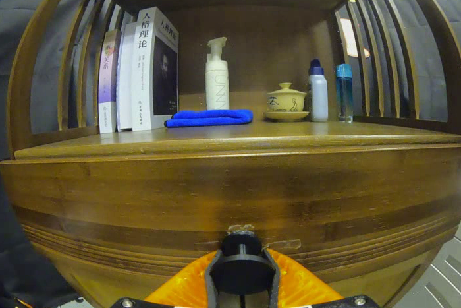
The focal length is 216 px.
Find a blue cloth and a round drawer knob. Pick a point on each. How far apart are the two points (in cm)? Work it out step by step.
Blue cloth: pixel (209, 118), depth ≈ 33.1 cm
Round drawer knob: pixel (241, 269), depth ≈ 10.6 cm
Gap in the image plane ≈ 15.5 cm
Depth gap = 33.1 − 10.6 = 22.5 cm
Total distance = √(gap in the image plane² + depth gap²) = √(15.5² + 22.5²) = 27.3 cm
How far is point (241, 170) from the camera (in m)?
0.134
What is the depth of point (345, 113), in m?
0.405
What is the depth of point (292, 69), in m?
0.459
